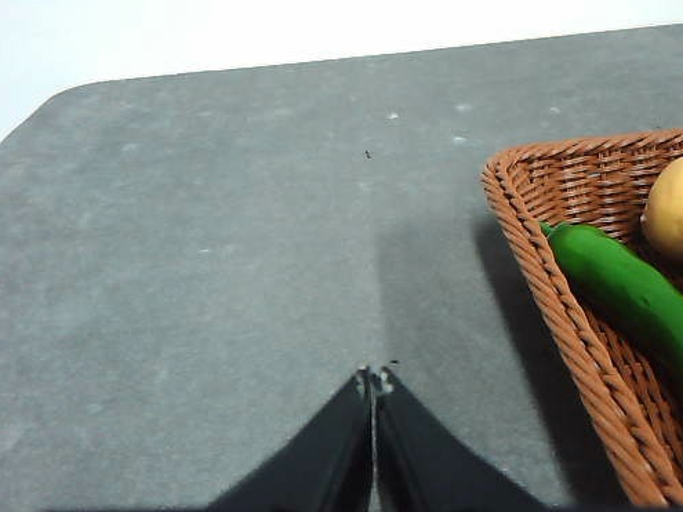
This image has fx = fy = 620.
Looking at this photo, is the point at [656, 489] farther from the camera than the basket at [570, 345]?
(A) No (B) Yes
A
